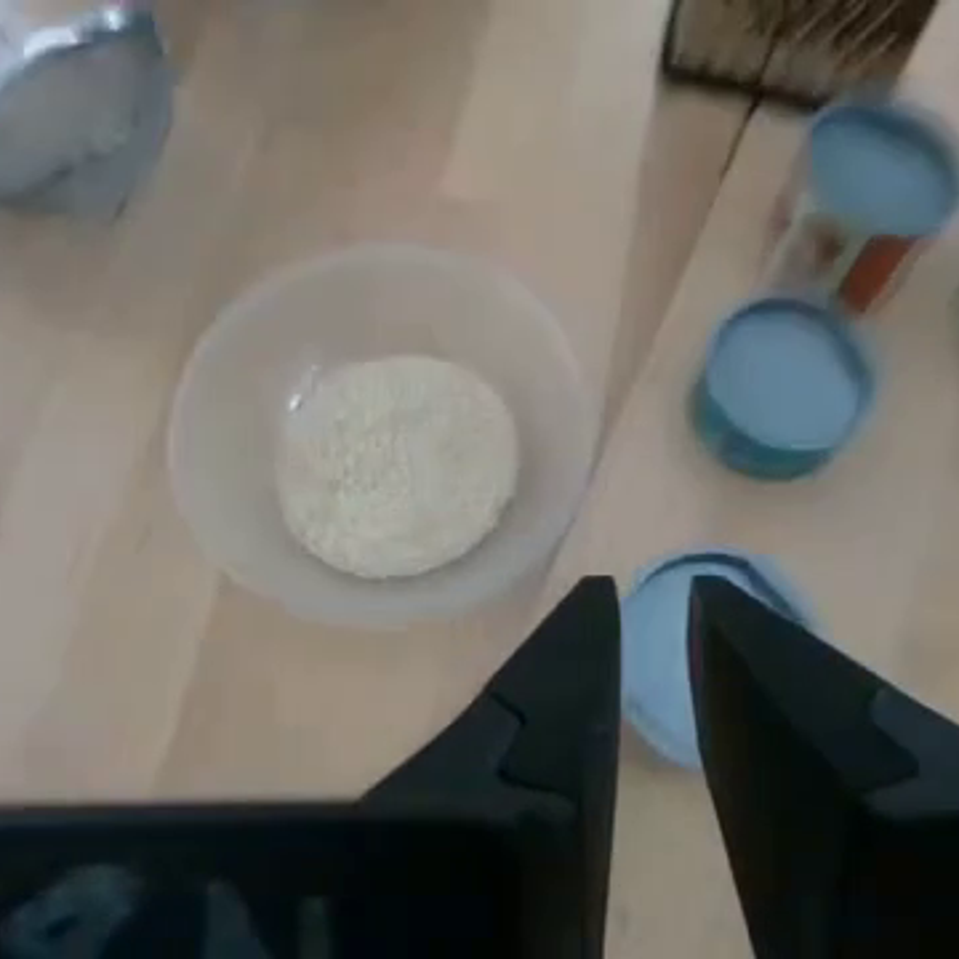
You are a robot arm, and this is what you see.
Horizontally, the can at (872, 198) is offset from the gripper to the right.
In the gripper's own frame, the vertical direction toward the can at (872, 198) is up.
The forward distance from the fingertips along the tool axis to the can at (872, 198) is 233 millimeters.
